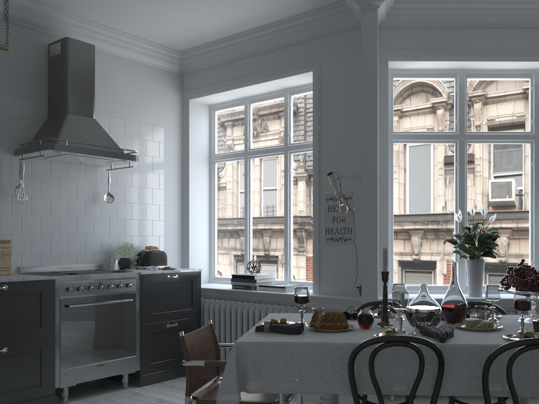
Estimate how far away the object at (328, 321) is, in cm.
295.6
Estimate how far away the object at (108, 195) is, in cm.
535.2
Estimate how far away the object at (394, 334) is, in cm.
268.6
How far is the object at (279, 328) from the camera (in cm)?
284.2
